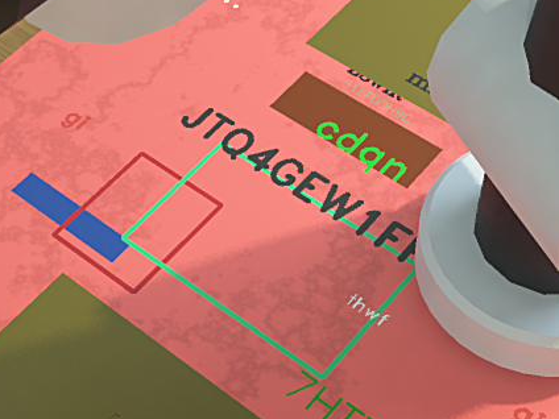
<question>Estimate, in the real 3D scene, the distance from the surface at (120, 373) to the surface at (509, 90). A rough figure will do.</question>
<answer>I get 233 millimetres.</answer>
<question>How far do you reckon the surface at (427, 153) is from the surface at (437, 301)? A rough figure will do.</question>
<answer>About 107 millimetres, straight-line.</answer>
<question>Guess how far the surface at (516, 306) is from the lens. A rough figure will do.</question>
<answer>Depth: 573 millimetres.</answer>
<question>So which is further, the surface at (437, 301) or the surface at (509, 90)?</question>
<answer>The surface at (437, 301), it's more distant.</answer>
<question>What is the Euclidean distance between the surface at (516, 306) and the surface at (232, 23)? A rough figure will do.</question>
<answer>approx 262 millimetres</answer>
